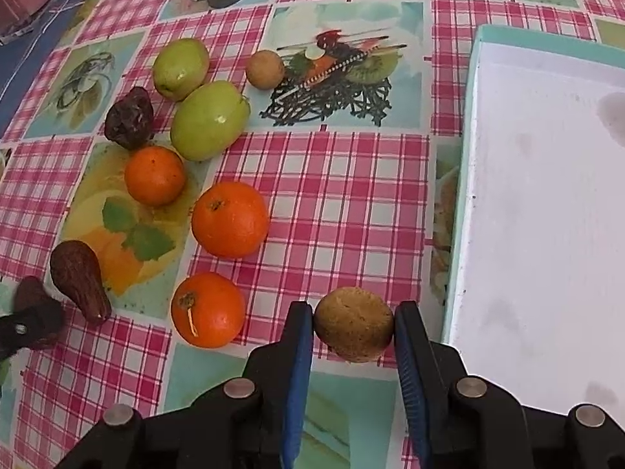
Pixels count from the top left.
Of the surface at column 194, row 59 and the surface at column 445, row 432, the surface at column 445, row 432 is higher.
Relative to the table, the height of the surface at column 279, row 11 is 0.000 meters.
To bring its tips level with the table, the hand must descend 0.052 meters.
